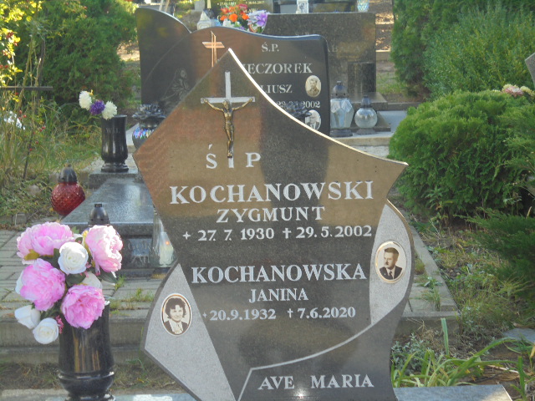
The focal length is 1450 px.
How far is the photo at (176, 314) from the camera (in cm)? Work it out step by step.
Endpoints: (176, 293), (176, 335)
Actual size: about 11.9 cm
Size in pixels = 335 - 293 = 42 px
Distance = focal length * actual size / size in pixels = 1450 * 11.9 / 42 = 410.8 cm
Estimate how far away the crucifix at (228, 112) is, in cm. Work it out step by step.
Endpoints: (226, 71), (231, 158)
Actual size: about 24.6 cm
Size in pixels = sqrt((231 - 226)^2 + (158 - 71)^2) = 87 px
Distance = focal length * actual size / size in pixels = 1450 * 24.6 / 87 = 410.0 cm
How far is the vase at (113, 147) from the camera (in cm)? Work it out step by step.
Endpoints: (115, 115), (117, 172)
Actual size: about 30.9 cm
Size in pixels = sqrt((117 - 115)^2 + (172 - 115)^2) = 57 px
Distance = focal length * actual size / size in pixels = 1450 * 30.9 / 57 = 786.1 cm
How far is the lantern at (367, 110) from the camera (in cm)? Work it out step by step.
Endpoints: (366, 95), (366, 129)
Actual size: about 19.9 cm
Size in pixels = 129 - 95 = 34 px
Distance = focal length * actual size / size in pixels = 1450 * 19.9 / 34 = 848.7 cm
